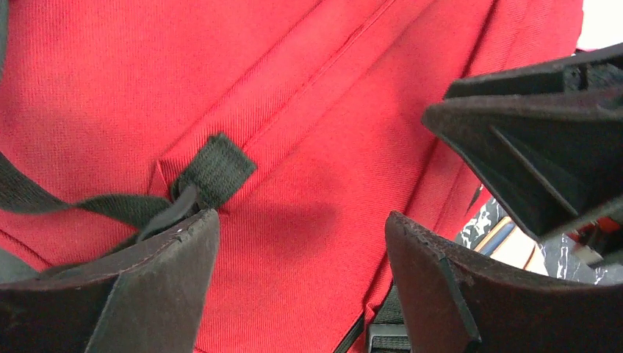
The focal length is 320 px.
With respect to the gripper tips, the lateral displacement of the black zip at column 355, row 331 is 3.5 cm right.
The black zip at column 355, row 331 is at a depth of 20.8 cm.
